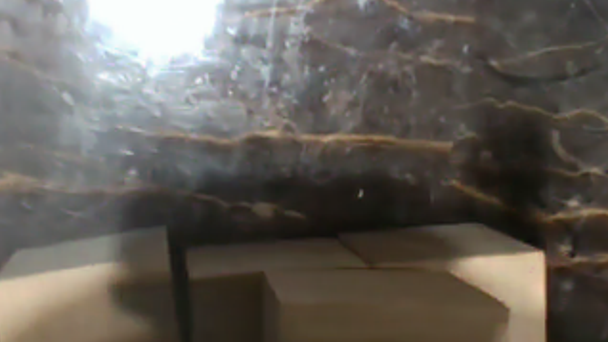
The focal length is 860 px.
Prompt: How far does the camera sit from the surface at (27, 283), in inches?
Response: 8.8

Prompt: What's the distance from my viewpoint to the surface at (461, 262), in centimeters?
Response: 24.4

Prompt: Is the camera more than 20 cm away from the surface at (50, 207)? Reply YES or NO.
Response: YES

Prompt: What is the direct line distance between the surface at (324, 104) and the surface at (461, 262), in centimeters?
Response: 7.1

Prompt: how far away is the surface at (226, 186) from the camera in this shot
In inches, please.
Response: 11.0

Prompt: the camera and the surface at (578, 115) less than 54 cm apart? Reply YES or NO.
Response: YES

